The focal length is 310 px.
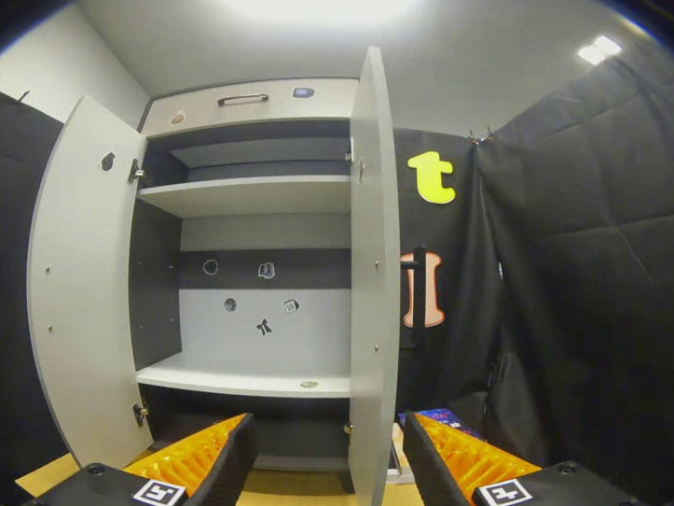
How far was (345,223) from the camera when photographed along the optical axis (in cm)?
82.5

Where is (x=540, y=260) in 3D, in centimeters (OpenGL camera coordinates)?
(69.7, -0.4, -86.0)

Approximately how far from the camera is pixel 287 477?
0.51 meters

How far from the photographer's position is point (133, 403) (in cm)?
43.6

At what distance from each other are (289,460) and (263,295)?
0.48 metres

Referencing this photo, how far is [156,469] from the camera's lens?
0.07 metres

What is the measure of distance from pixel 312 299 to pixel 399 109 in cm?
113.9

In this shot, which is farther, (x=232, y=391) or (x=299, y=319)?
(x=299, y=319)

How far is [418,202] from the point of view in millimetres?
1198

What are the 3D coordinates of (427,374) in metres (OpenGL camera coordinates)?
(0.350, -0.515, -1.015)

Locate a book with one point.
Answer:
[442,414]

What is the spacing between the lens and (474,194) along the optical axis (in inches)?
48.28

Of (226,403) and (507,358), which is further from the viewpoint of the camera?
(507,358)

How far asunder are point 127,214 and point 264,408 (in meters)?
0.62

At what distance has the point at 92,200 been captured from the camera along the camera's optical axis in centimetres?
40.4

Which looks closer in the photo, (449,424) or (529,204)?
(449,424)

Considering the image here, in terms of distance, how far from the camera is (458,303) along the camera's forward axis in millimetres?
1088

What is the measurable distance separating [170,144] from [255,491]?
0.96m
